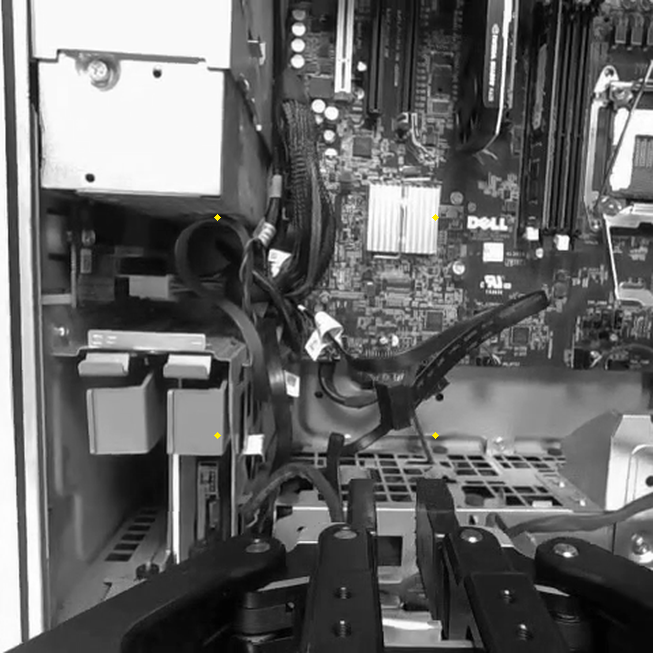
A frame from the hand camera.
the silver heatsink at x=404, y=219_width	44 mm
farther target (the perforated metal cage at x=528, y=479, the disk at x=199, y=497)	The perforated metal cage
